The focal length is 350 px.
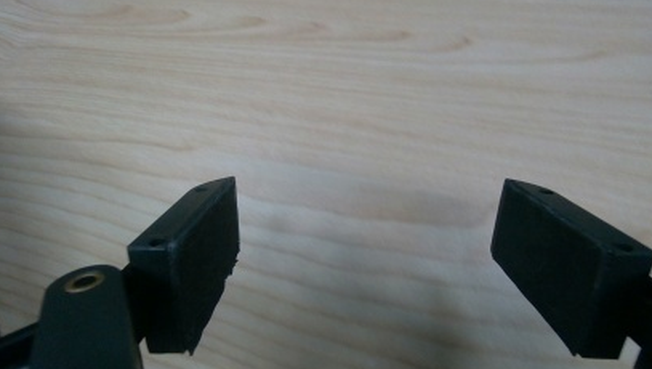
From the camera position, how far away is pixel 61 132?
173 mm

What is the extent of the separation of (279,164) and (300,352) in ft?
0.249

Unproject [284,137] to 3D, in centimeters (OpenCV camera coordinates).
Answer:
(-1.9, -2.2, 16.1)

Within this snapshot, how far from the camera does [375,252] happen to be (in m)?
0.130

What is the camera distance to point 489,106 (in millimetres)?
161

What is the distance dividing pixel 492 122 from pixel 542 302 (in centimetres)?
9.7

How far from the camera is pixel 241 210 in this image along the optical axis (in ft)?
0.471

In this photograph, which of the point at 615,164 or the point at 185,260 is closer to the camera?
the point at 185,260

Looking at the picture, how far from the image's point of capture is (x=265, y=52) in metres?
0.192

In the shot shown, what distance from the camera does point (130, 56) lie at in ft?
0.651

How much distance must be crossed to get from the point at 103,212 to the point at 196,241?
9.8cm

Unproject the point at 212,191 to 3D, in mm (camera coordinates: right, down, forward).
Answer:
(-29, 2, 90)

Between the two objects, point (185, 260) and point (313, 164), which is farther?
point (313, 164)

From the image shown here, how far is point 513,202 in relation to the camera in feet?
0.296

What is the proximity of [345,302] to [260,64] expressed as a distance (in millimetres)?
130

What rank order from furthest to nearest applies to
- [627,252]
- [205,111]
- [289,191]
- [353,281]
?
[205,111]
[289,191]
[353,281]
[627,252]

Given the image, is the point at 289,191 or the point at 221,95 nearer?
the point at 289,191

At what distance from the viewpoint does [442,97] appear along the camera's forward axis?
166mm

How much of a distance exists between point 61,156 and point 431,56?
0.618 ft

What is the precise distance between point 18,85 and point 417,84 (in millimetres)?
216

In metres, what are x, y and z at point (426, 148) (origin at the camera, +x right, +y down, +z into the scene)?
(0.044, -0.016, 0.152)

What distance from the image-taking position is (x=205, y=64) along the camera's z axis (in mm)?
190

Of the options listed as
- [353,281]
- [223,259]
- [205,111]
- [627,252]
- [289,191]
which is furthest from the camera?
[205,111]
